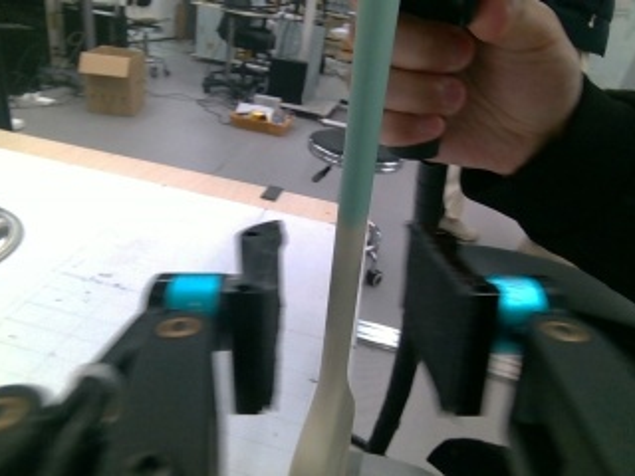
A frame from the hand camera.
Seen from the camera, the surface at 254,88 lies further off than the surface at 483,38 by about 138.5 inches.
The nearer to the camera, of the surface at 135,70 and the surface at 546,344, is the surface at 546,344.
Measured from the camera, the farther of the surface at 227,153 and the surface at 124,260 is the surface at 227,153.
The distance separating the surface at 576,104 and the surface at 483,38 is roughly 2.8 inches.
